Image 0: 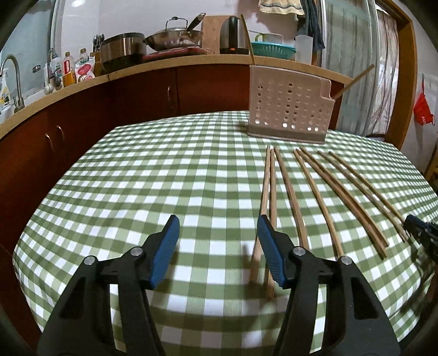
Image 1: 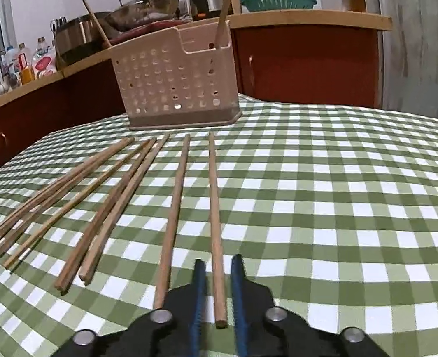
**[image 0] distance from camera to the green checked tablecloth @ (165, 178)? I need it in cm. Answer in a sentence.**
The green checked tablecloth @ (165, 178) appears at a camera distance of 23.1 cm.

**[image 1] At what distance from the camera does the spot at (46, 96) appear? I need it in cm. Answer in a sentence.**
The estimated depth of the spot at (46, 96) from the camera is 78.6 cm.

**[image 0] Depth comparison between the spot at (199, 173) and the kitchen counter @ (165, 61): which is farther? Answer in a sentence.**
Looking at the spot at (199, 173) and the kitchen counter @ (165, 61), the one further back is the kitchen counter @ (165, 61).

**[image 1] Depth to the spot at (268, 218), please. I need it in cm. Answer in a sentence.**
Measured from the camera, the spot at (268, 218) is 16.4 cm away.

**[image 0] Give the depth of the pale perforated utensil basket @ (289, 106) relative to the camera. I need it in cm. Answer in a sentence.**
The pale perforated utensil basket @ (289, 106) appears at a camera distance of 28.5 cm.

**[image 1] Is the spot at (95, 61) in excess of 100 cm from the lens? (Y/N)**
N

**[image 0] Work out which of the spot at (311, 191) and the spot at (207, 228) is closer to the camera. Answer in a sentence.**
Comparing how far the spot at (311, 191) and the spot at (207, 228) are from the camera, the nearer is the spot at (207, 228).

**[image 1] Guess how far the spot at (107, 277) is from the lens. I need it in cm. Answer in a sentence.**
The spot at (107, 277) sits 13.6 cm from the camera.

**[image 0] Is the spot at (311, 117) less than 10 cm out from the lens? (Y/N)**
N

